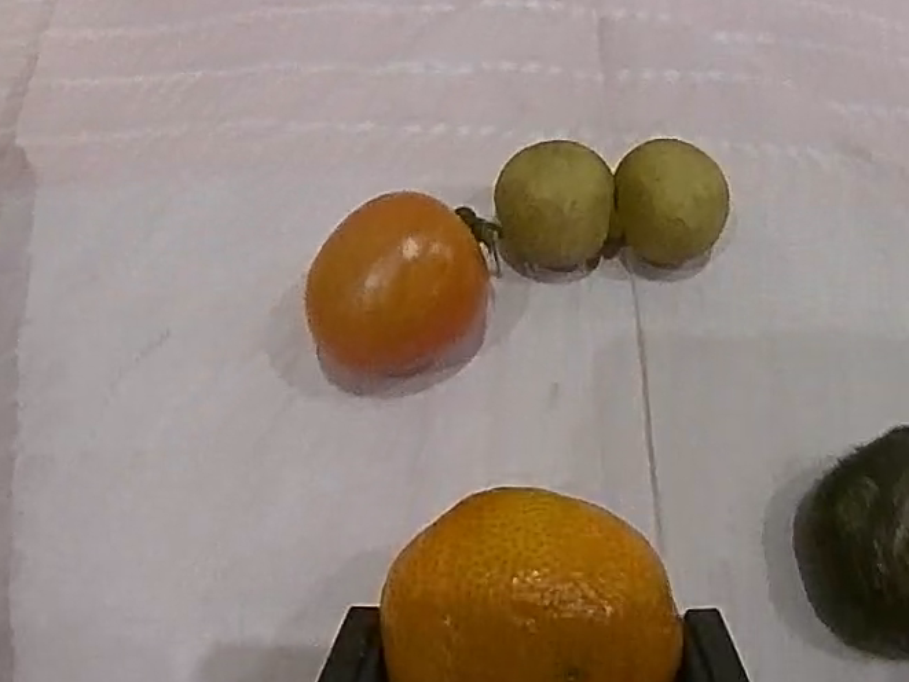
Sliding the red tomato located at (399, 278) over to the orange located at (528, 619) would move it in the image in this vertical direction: down.
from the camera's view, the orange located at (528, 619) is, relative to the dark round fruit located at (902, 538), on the left.
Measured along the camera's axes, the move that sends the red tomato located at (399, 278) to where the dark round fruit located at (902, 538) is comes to 9 cm right, 4 cm down and 0 cm back.
